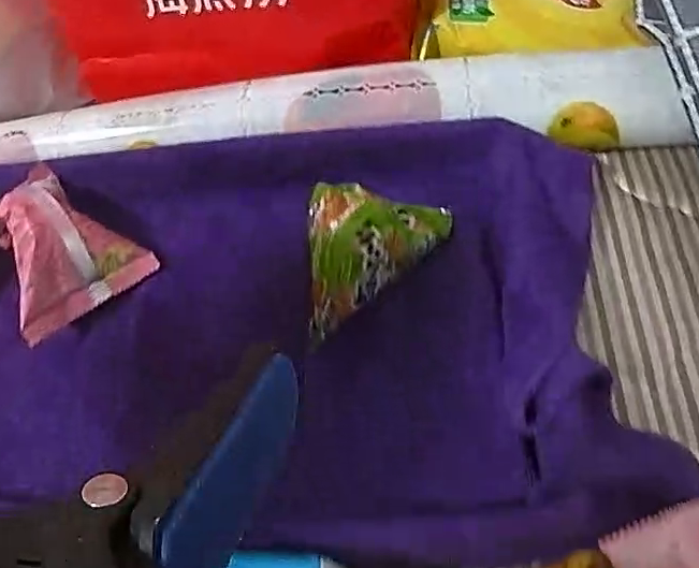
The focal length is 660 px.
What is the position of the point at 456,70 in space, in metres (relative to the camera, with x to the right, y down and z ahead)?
(0.055, -0.114, 0.337)

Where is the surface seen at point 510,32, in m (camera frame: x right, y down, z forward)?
(0.091, -0.146, 0.357)

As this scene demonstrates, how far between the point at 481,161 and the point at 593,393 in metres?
0.140

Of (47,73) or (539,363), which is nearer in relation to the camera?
(539,363)

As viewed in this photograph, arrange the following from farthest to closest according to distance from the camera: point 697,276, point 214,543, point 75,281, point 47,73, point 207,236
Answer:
point 47,73 → point 207,236 → point 75,281 → point 697,276 → point 214,543

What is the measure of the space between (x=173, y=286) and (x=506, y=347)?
170mm

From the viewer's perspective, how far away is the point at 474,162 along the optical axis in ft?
1.062

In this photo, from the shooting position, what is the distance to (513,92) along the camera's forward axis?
1.075 ft

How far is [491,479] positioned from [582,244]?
122mm

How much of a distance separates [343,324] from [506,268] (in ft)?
0.256

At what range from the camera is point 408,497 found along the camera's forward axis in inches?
9.82

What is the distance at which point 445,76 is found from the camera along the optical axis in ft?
1.101

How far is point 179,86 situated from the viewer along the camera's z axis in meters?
0.400

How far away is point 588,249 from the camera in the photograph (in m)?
0.302

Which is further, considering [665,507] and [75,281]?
[75,281]

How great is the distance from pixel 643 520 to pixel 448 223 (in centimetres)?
16.7

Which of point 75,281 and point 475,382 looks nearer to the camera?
point 475,382

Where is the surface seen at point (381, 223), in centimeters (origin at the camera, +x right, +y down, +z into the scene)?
(1.4, -2.6, 28.8)

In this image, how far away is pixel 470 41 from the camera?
359 mm

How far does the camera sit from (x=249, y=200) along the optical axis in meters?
0.354

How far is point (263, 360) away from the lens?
0.349 feet

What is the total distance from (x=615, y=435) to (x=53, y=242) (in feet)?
0.876

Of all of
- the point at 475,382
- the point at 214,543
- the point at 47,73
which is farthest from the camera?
the point at 47,73
